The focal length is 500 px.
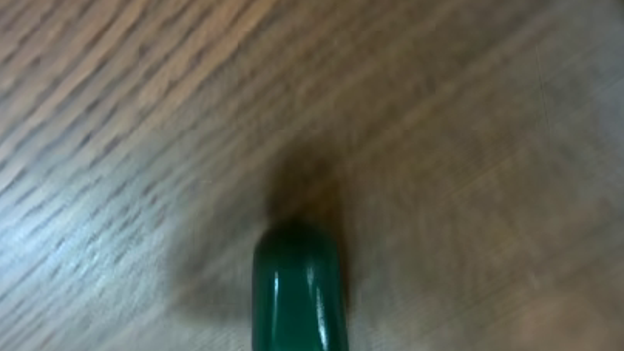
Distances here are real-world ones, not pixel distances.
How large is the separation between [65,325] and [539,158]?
0.363 ft

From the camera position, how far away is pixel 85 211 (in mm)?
108

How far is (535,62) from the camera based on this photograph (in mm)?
90

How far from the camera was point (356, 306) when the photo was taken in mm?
108

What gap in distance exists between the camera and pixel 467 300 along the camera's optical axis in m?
0.10

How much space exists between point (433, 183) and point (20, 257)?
0.09 m

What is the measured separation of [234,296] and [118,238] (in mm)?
28

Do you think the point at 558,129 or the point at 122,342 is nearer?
the point at 558,129

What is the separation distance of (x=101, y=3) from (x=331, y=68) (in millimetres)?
44

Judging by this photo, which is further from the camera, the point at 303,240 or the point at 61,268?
the point at 61,268

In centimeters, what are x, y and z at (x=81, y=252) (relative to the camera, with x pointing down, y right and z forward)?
(1.7, -5.1, 11.1)

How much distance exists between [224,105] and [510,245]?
0.06 m

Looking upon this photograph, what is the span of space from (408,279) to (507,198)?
26 millimetres

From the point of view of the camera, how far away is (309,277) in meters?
0.09

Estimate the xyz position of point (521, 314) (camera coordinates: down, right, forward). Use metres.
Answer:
(0.030, 0.045, 0.104)

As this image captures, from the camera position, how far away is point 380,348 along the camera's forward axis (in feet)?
0.36

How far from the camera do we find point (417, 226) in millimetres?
101

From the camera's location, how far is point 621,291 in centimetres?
10.0

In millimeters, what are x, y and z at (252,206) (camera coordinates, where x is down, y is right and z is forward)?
(6, -12, 104)

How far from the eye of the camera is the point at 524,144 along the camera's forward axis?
9.4 centimetres
